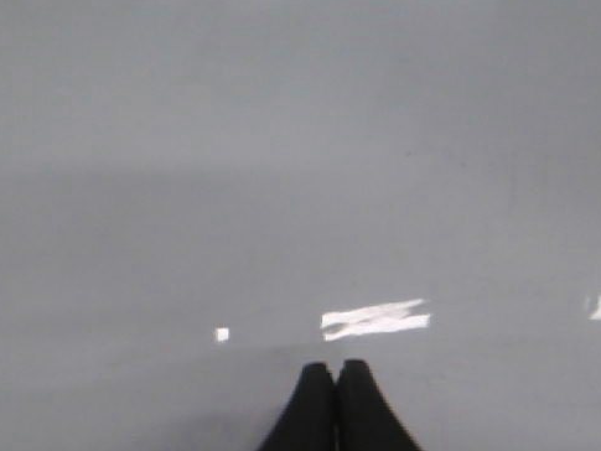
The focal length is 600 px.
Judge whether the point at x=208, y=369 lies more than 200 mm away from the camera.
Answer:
No.
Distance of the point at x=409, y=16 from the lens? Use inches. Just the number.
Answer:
6.5
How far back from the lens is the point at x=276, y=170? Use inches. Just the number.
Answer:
6.4
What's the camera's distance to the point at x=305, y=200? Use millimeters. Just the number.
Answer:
163
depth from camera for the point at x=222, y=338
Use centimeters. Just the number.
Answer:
16.1
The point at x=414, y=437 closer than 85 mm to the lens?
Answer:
No.
